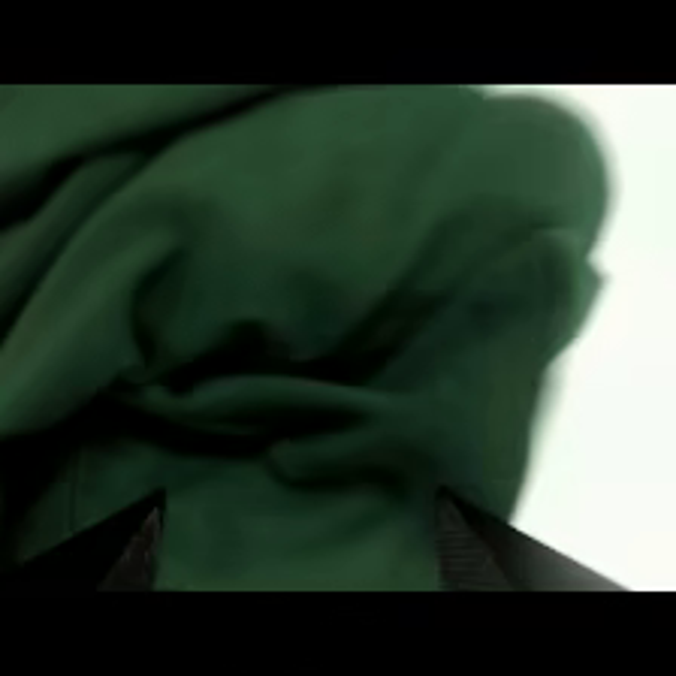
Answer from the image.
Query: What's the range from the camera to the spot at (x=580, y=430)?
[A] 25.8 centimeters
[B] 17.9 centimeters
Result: A
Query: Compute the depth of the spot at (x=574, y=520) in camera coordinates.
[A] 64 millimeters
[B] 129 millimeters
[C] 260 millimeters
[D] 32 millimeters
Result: C
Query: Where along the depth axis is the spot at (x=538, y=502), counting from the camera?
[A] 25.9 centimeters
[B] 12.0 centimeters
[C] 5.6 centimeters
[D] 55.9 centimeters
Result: A
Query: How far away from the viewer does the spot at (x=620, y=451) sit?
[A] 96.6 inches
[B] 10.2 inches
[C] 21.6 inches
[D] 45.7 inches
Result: B
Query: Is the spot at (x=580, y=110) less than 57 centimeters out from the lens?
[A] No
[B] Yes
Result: B
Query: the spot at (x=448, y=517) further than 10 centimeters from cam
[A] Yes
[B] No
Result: A
